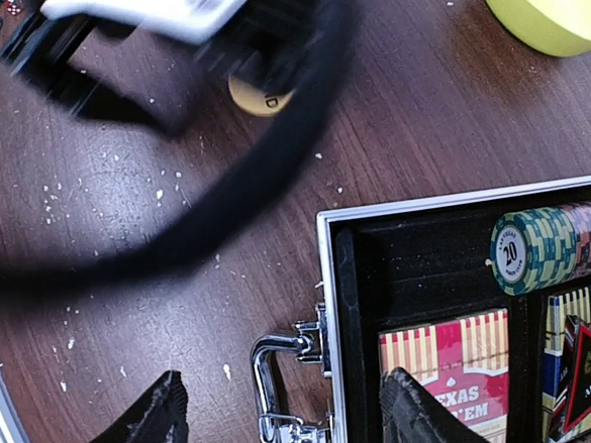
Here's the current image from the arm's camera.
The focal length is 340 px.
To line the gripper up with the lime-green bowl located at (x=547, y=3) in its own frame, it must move 6 inches up.
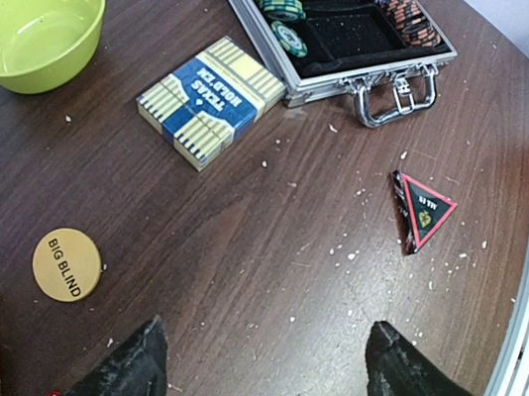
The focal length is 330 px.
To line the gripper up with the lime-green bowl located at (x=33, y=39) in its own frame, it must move 4 inches up.
